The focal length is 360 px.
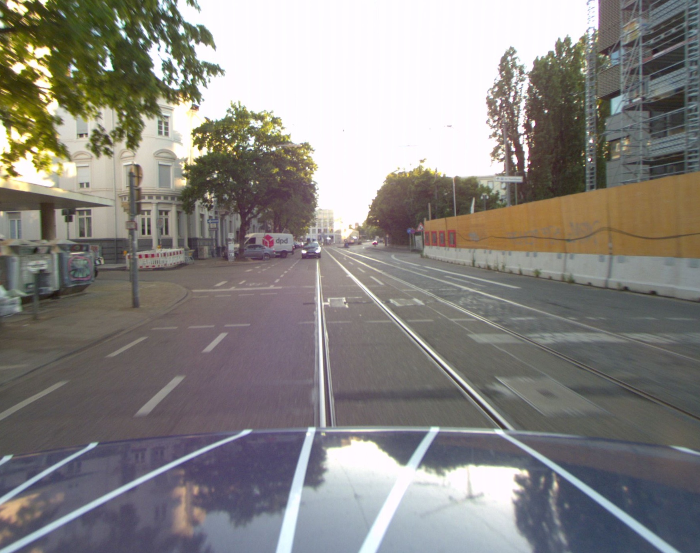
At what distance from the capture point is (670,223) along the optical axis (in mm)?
9879

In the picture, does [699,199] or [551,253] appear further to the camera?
[551,253]

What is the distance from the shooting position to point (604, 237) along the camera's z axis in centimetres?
1188

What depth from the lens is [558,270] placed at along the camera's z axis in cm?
1410

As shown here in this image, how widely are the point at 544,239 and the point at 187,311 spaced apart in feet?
43.1

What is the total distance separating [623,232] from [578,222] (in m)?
1.78

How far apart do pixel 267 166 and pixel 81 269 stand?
15907mm

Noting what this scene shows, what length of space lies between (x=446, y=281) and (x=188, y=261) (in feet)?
70.3

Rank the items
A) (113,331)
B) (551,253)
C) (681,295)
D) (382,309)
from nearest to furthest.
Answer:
(113,331), (382,309), (681,295), (551,253)

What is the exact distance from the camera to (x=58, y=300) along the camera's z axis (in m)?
9.21

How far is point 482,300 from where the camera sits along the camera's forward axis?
33.7 feet

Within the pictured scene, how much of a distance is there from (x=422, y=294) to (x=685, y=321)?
5517 millimetres

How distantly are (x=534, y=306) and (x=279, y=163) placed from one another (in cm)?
2092

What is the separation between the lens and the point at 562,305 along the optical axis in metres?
9.56

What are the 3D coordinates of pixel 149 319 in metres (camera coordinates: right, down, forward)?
(-4.73, 1.01, 8.19)

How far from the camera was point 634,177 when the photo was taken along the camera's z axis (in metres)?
20.8

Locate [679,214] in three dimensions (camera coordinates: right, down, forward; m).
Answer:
(7.87, -1.55, 9.58)

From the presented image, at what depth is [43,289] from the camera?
688 cm

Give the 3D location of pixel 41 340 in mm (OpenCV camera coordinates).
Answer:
(-5587, 1158, 6135)

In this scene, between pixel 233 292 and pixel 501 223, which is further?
pixel 501 223

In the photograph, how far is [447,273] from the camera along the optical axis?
17848 millimetres

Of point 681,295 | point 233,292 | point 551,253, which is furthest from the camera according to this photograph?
point 551,253

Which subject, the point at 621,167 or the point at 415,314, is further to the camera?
the point at 621,167
